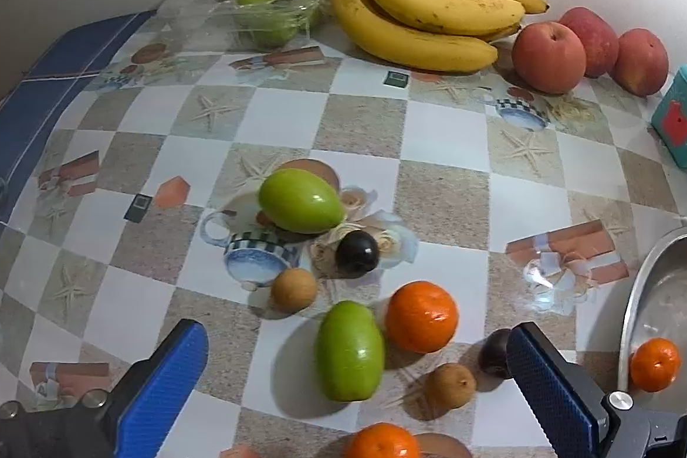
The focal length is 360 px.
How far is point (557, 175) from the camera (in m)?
0.25
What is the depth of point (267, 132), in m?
0.28
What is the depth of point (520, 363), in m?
0.10
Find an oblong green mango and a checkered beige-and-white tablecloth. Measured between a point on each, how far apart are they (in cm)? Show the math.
Oblong green mango: pixel (350, 350), depth ≈ 16.5 cm
Checkered beige-and-white tablecloth: pixel (365, 121), depth ≈ 27.6 cm
Offset across the image ≈ 14.0 cm
Depth offset = 27.6 − 16.5 = 11.1 cm
Total distance = √(offset across the image² + depth offset²) = √(14.0² + 11.1²) = 17.9 cm
